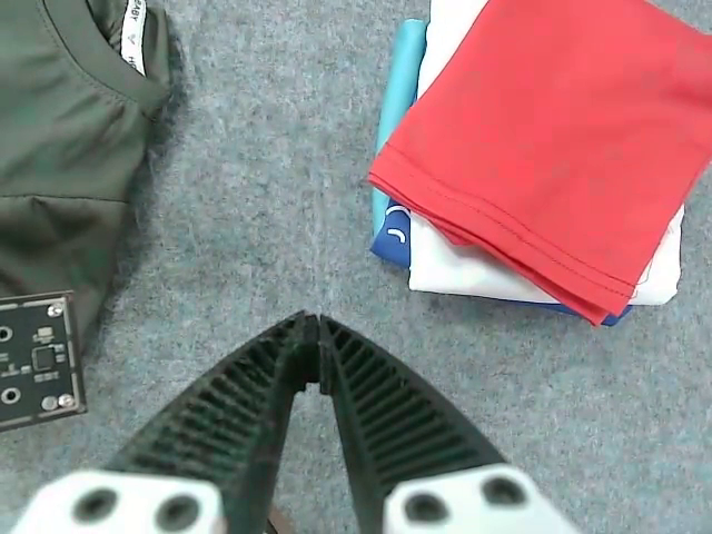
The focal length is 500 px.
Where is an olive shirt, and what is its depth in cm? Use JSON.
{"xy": [68, 132], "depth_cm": 25.9}
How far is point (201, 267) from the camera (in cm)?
28.5
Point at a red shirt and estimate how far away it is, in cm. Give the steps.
Pixel: (555, 144)
Endpoints: (449, 63), (684, 199)
Size in pixels = √((684 − 449)² + (199 − 63)²) = 272 px
Physical size ≈ 14.0 cm
Depth = focal length × physical size / size in pixels = 500 × 14.0 / 272 = 25.7 cm
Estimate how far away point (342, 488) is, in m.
0.288
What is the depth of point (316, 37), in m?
0.313
